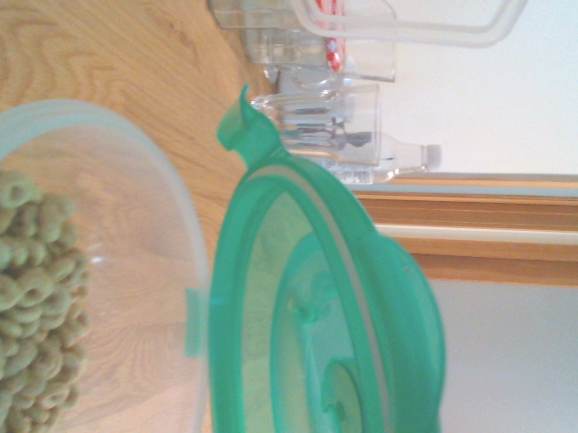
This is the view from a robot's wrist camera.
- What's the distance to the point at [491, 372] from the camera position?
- 2748 mm.
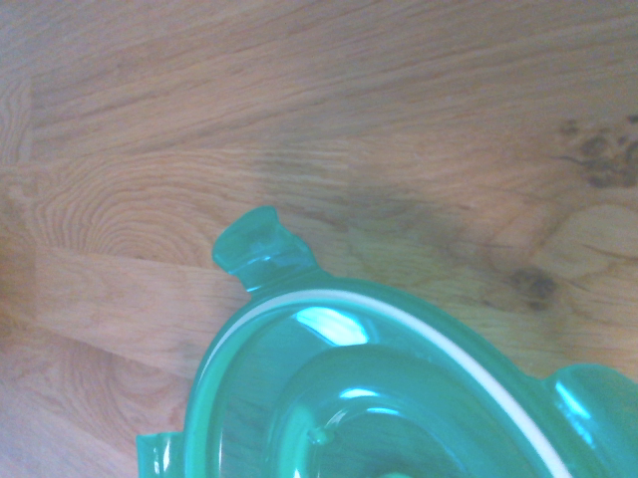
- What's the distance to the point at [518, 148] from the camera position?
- 164 mm.
